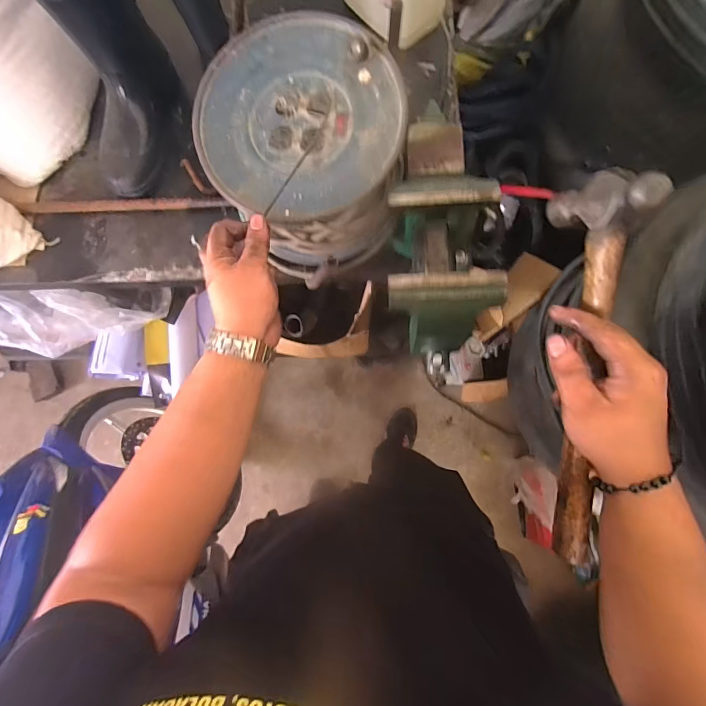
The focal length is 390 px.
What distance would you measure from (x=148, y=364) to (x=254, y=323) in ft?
2.706

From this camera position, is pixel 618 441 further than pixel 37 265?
No

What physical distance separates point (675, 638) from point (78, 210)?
0.896 metres

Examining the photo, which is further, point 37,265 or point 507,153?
point 507,153

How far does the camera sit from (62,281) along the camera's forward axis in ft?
2.048

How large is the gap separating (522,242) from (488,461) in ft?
2.398

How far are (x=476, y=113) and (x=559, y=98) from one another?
0.559ft

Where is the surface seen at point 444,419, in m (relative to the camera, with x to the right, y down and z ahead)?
(0.326, 0.239, 1.386)

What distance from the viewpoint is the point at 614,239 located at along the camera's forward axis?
0.302 m

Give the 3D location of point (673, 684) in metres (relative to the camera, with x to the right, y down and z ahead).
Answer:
(0.233, 0.241, 0.279)

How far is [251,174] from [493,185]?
28.1 cm

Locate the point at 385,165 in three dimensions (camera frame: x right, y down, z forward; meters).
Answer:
(0.037, -0.213, 0.448)

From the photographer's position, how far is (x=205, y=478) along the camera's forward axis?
34.0 centimetres

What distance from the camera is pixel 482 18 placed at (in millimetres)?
881

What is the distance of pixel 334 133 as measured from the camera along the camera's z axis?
46.1 cm

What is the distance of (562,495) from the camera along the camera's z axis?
0.358m

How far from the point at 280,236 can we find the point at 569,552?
50.8 centimetres

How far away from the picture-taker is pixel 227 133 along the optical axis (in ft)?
1.541

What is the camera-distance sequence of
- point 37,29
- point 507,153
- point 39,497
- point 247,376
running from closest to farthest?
1. point 247,376
2. point 37,29
3. point 39,497
4. point 507,153

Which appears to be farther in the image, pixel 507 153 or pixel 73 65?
pixel 507 153

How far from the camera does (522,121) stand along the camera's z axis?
0.904 meters

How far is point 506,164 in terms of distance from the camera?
952 mm

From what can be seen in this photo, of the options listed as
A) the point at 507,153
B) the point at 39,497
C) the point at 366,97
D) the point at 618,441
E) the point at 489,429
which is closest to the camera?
the point at 618,441
